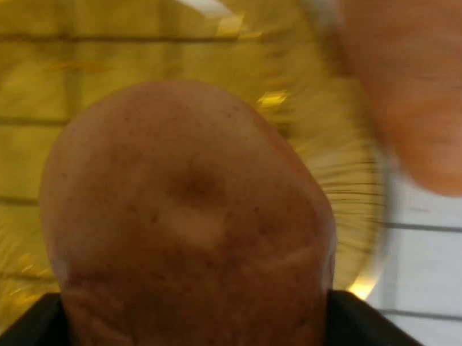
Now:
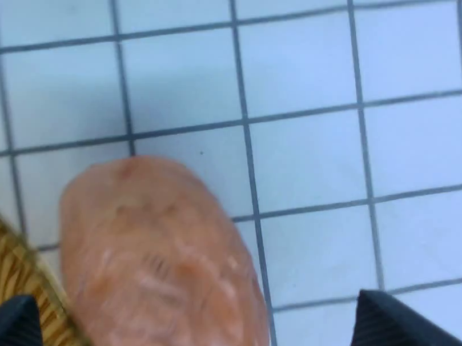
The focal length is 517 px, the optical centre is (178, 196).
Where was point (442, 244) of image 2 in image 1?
out of view
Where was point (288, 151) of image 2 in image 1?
out of view
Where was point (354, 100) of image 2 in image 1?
out of view
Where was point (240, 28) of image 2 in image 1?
out of view
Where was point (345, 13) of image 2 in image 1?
out of view
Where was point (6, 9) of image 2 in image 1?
out of view
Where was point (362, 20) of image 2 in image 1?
out of view
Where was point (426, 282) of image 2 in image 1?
out of view
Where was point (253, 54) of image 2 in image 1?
out of view
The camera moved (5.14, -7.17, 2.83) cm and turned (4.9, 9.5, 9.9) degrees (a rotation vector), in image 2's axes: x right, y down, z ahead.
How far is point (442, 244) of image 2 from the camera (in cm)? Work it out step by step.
Match in image 1: out of view, so can't triangulate
Depth ≈ 21.4 cm
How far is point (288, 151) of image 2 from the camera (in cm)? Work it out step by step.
Match in image 1: out of view, so can't triangulate
Depth ≈ 20.8 cm
